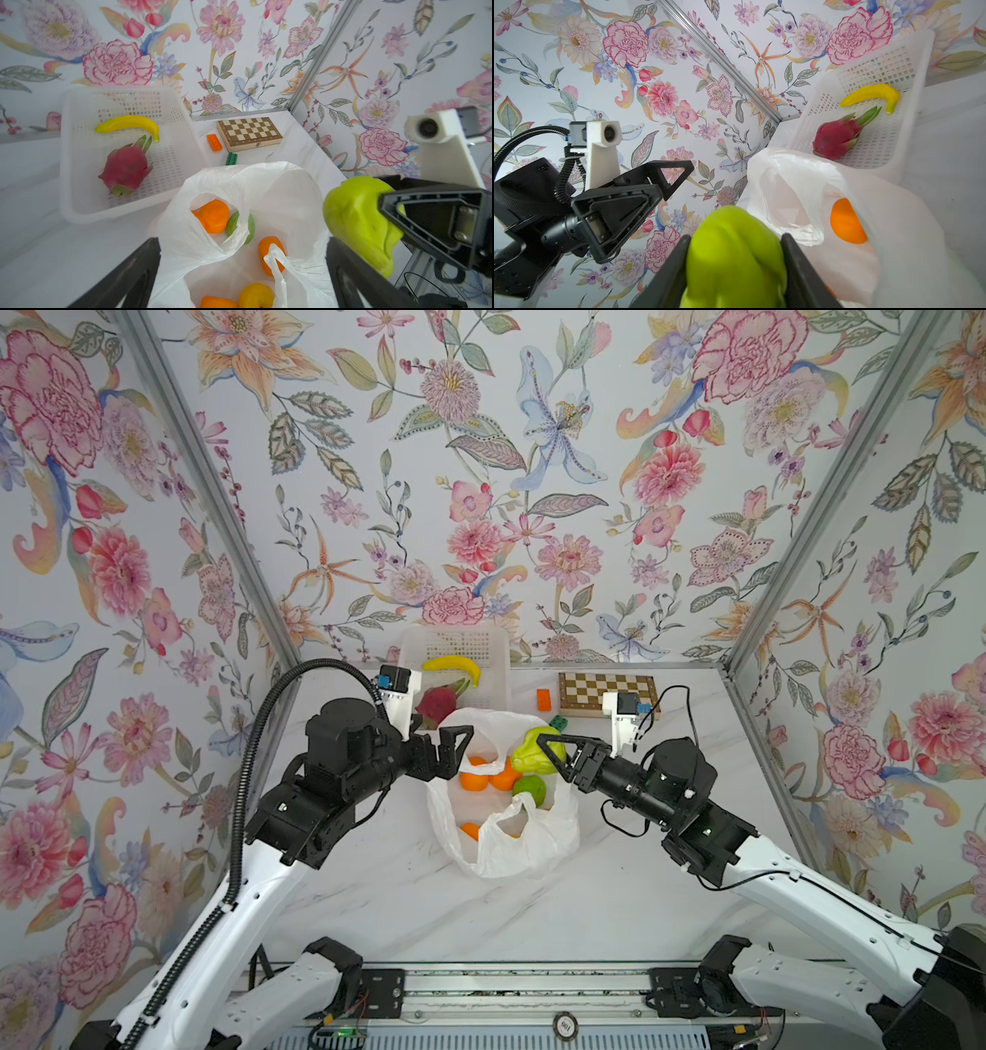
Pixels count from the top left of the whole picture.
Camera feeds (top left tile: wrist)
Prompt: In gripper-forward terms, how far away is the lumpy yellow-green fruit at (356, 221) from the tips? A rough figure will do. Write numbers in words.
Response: Two inches

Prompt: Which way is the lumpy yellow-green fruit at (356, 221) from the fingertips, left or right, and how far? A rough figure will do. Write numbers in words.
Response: Right: four inches

